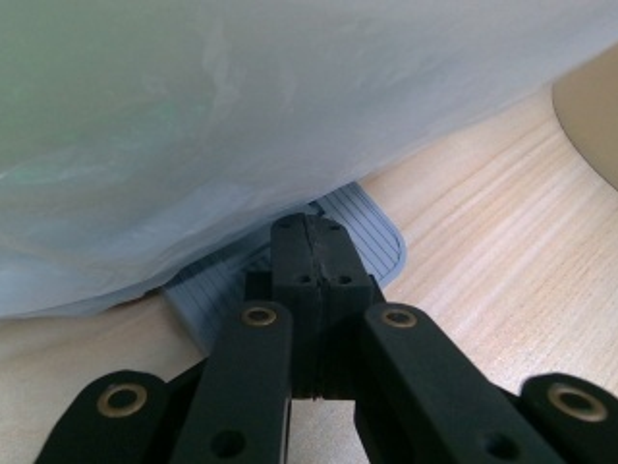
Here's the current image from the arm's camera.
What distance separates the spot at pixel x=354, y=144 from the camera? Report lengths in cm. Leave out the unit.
7.1
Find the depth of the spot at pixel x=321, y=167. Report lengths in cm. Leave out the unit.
7.5
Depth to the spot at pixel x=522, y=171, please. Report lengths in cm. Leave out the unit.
17.7
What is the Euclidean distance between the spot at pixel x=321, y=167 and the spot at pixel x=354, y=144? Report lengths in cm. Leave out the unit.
0.8
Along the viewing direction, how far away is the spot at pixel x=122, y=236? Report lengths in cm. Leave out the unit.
6.9
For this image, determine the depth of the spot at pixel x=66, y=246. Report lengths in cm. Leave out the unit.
6.5
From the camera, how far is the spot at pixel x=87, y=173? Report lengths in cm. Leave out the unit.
5.4
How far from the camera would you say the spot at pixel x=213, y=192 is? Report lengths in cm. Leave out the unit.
6.9
